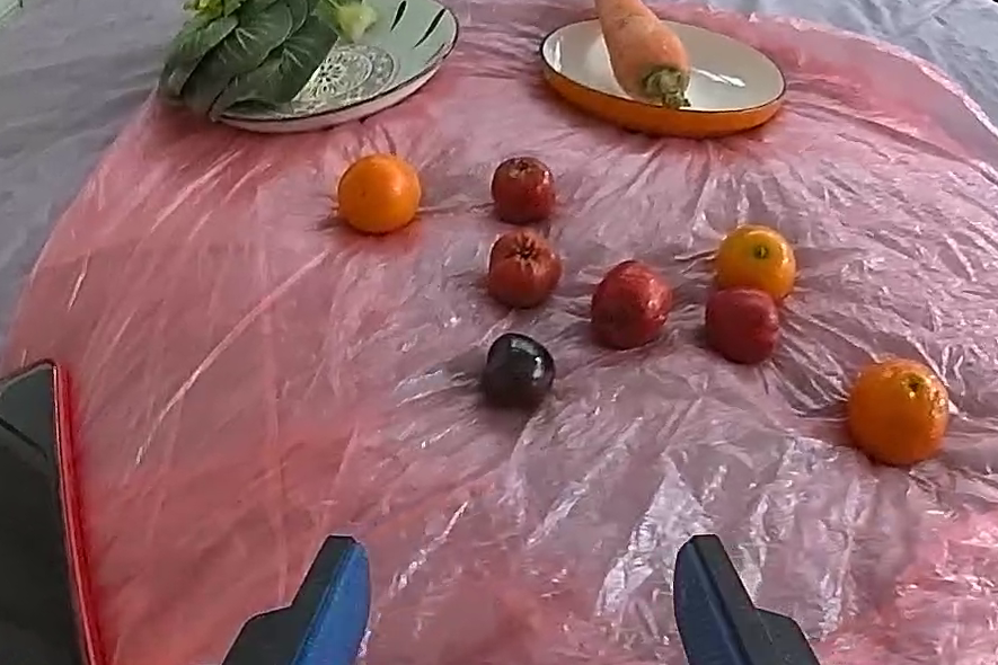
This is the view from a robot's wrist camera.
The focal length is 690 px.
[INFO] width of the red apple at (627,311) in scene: 3.2 centimeters
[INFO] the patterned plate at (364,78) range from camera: 44.3 centimeters
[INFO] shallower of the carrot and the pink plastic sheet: The pink plastic sheet
